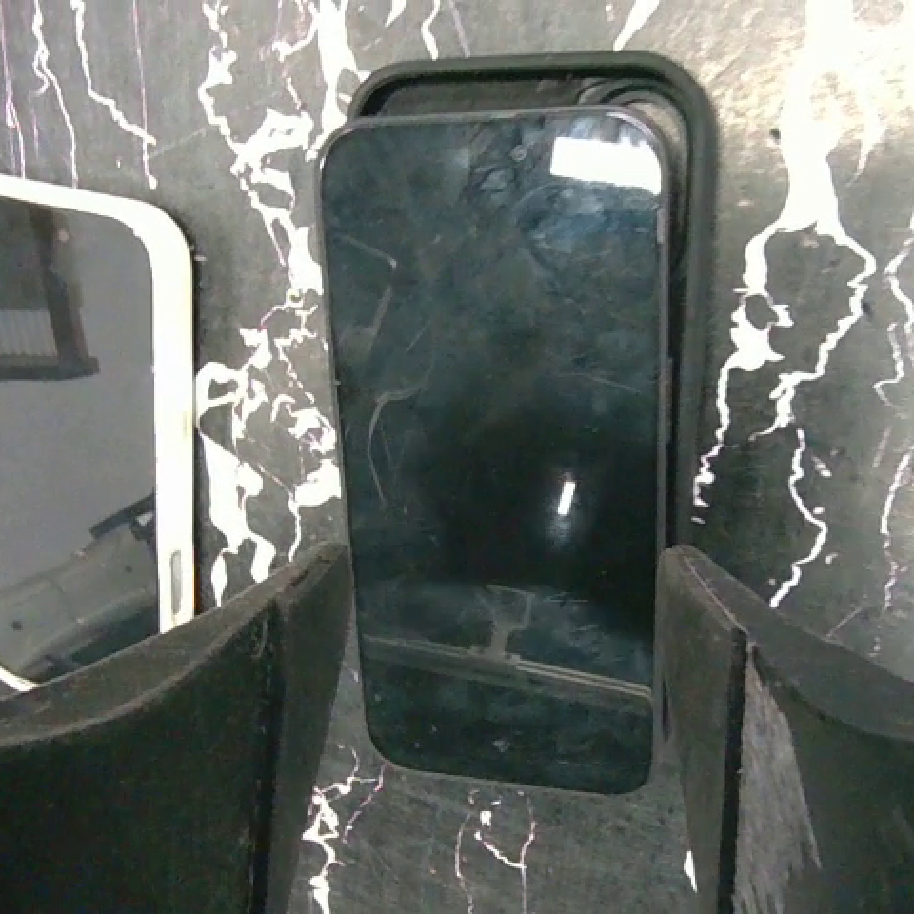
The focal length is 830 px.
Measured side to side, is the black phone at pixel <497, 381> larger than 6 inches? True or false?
False
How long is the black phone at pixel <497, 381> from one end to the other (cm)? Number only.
14.6
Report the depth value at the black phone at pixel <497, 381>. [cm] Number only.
16.7
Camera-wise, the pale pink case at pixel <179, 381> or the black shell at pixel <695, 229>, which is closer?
black shell
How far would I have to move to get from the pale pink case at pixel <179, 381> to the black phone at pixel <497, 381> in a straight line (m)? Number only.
0.091
